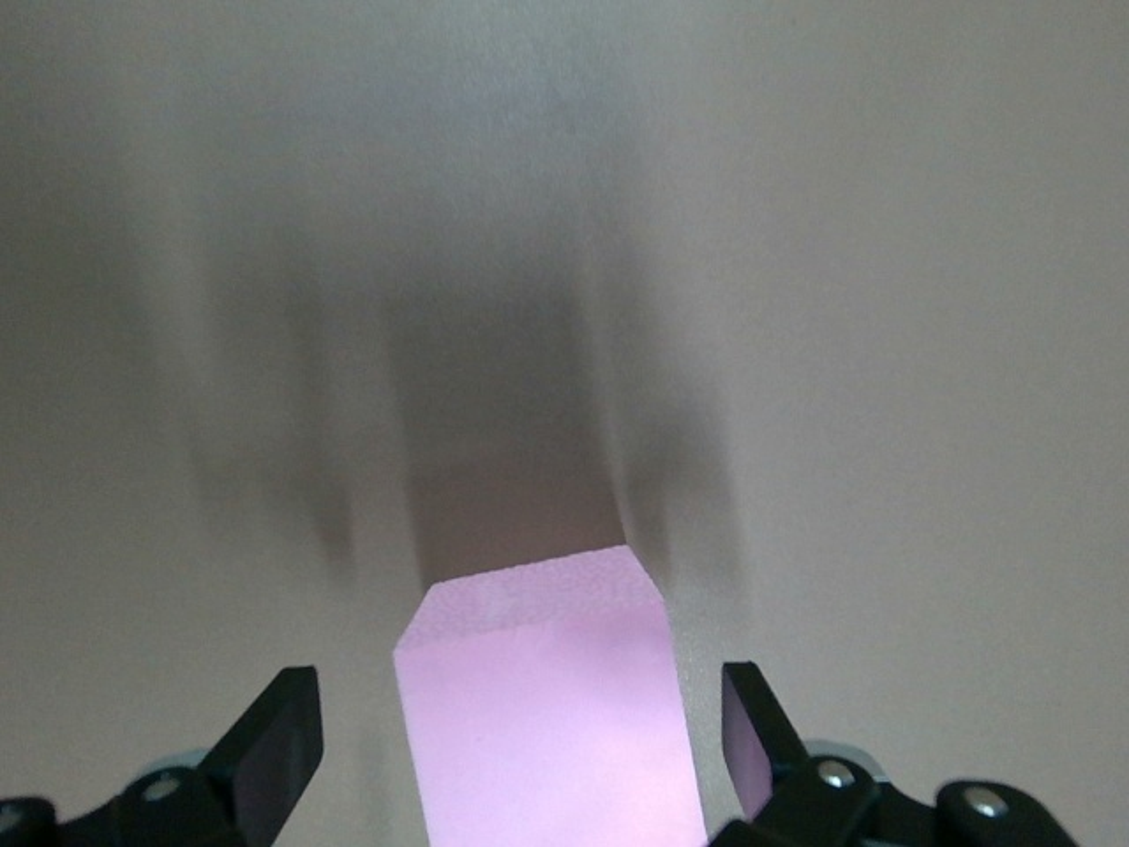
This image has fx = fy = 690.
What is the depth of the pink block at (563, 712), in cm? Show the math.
Physical size ≈ 5.9 cm
Edge pixels: (410, 740), (680, 692)
Size in the image = √((680 - 410)² + (740 - 692)²) = 274 px
Depth = focal length · physical size / size in the image = 690 · 5.9 / 274 = 14.9 cm
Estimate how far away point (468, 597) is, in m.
0.18
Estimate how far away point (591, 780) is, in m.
0.14
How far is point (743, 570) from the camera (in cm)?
20.9
